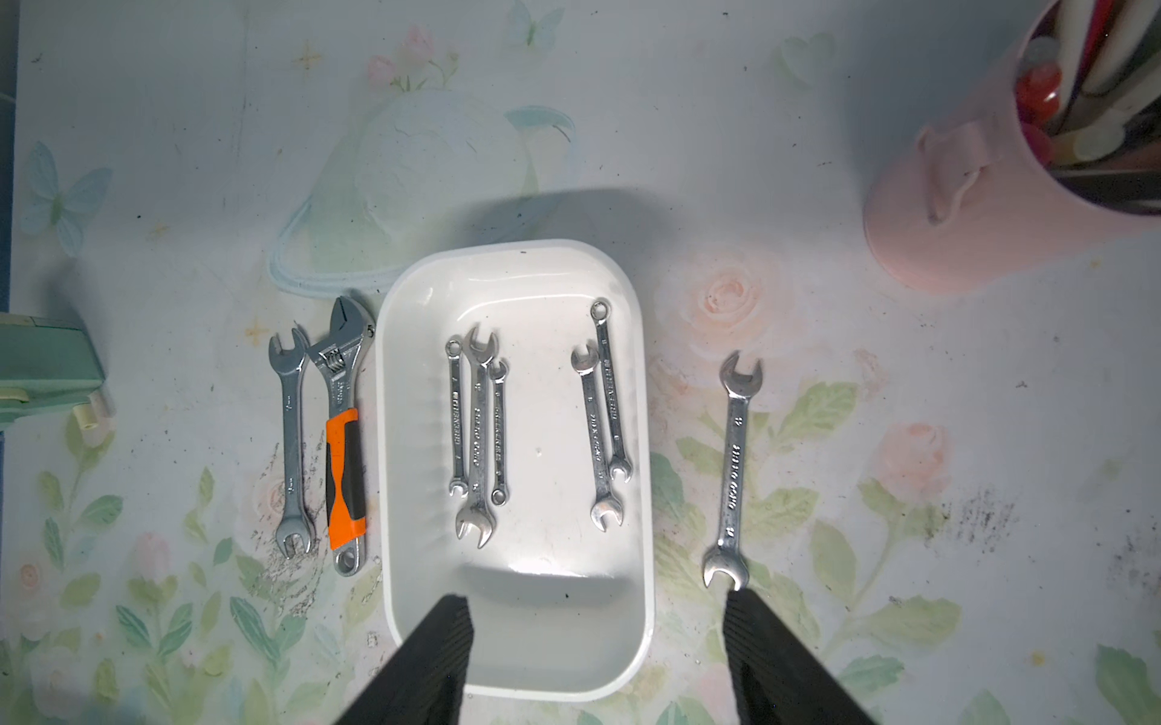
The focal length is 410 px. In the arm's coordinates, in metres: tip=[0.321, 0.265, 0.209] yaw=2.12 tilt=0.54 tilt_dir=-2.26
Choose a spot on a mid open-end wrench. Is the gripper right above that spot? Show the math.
Mid open-end wrench: pixel (723, 560)
Where the gripper would land: (639, 461)
Error right in the picture ~ 0.056 m
Error up in the picture ~ -0.059 m
Picture right, in the arm's axes = (cos(yaw), sin(yaw)) = (cos(2.12), sin(2.12)) = (-0.522, 0.853)
Picture up, in the arm's axes = (-sin(yaw), cos(yaw)) = (-0.853, -0.522)
Move = error right * picture right + error up * picture up = 0.056 * (-0.522, 0.853) + (-0.059) * (-0.853, -0.522) = (0.021, 0.079) m
Goal = tip + move = (0.321, 0.265) + (0.021, 0.079) = (0.342, 0.344) m
Distance to move = sqrt(0.021**2 + 0.079**2) = 0.082 m
Lined up (within 0.02 m)? 0.082 >= 0.02, so no
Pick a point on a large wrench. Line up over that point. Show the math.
Large wrench: pixel (288, 360)
Where the gripper would land: (639, 461)
Error right in the picture ~ -0.298 m
Error up in the picture ~ 0.069 m
Picture right, in the arm's axes = (cos(yaw), sin(yaw)) = (cos(2.12), sin(2.12)) = (-0.522, 0.853)
Picture up, in the arm's axes = (-sin(yaw), cos(yaw)) = (-0.853, -0.522)
Move = error right * picture right + error up * picture up = -0.298 * (-0.522, 0.853) + 0.069 * (-0.853, -0.522) = (0.097, -0.290) m
Goal = tip + move = (0.321, 0.265) + (0.097, -0.290) = (0.418, -0.025) m
Distance to move = sqrt(0.097**2 + (-0.290)**2) = 0.306 m
Already lined up (within 0.02 m)? 0.306 >= 0.02, so no
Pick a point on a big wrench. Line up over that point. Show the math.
Big wrench: pixel (336, 353)
Where the gripper would land: (639, 461)
Error right in the picture ~ -0.247 m
Error up in the picture ~ 0.074 m
Picture right, in the arm's axes = (cos(yaw), sin(yaw)) = (cos(2.12), sin(2.12)) = (-0.522, 0.853)
Picture up, in the arm's axes = (-sin(yaw), cos(yaw)) = (-0.853, -0.522)
Move = error right * picture right + error up * picture up = -0.247 * (-0.522, 0.853) + 0.074 * (-0.853, -0.522) = (0.066, -0.249) m
Goal = tip + move = (0.321, 0.265) + (0.066, -0.249) = (0.387, 0.016) m
Distance to move = sqrt(0.066**2 + (-0.249)**2) = 0.258 m
Already lined up (within 0.02 m)? 0.258 >= 0.02, so no
